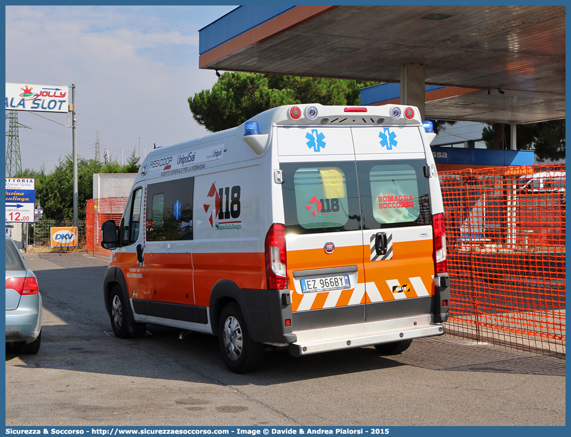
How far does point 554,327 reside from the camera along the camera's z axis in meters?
8.99

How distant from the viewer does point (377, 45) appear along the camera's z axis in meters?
12.9

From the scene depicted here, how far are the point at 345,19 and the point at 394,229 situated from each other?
5.71 metres

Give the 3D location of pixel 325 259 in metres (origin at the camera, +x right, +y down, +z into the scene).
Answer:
(0.40, 0.41, 6.32)

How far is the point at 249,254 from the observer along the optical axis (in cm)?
638

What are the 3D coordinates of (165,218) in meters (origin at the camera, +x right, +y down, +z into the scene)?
(-1.54, 0.00, 8.11)

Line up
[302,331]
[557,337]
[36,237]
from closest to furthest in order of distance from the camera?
[302,331]
[557,337]
[36,237]

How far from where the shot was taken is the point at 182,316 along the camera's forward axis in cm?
769

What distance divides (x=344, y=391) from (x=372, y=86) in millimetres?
16517

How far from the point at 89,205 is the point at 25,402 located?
26.6 m

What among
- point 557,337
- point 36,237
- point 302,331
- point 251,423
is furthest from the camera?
point 36,237

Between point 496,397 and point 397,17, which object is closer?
point 496,397

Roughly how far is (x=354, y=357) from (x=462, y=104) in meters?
15.5

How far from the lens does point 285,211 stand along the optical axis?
6.18 metres

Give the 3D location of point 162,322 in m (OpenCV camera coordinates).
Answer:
(-1.61, 1.36, 8.22)

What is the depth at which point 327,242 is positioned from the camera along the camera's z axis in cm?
633

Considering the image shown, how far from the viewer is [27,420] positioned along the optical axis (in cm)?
514

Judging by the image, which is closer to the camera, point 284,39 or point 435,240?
point 435,240

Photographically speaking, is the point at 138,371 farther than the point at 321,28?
No

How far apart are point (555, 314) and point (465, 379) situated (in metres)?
4.12

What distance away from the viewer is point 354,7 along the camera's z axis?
412 inches

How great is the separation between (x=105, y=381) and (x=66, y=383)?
395 mm

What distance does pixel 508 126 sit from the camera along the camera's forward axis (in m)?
31.3
